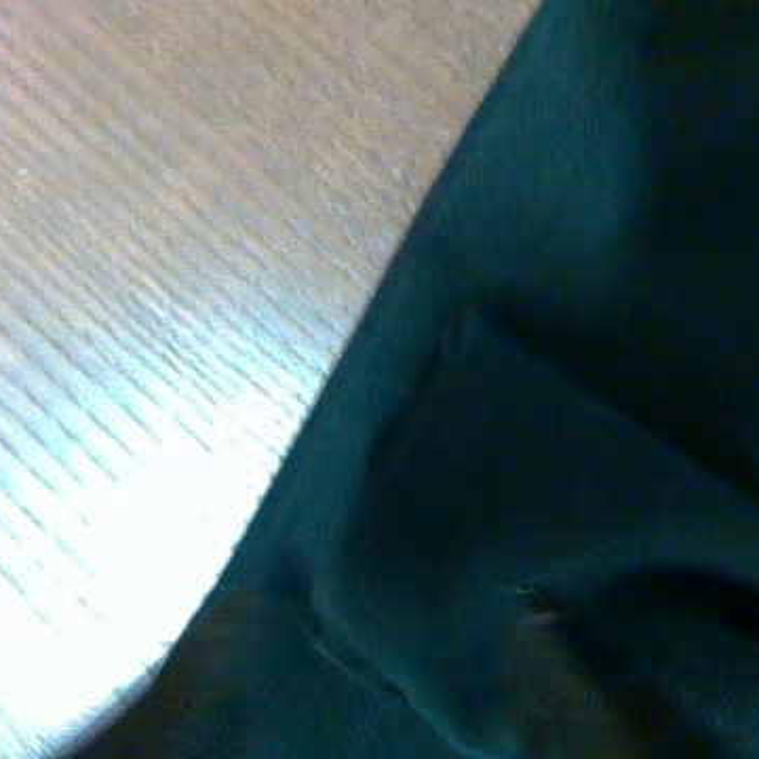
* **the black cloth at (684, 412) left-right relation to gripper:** right
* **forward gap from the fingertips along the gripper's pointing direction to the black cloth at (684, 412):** 0.05 meters
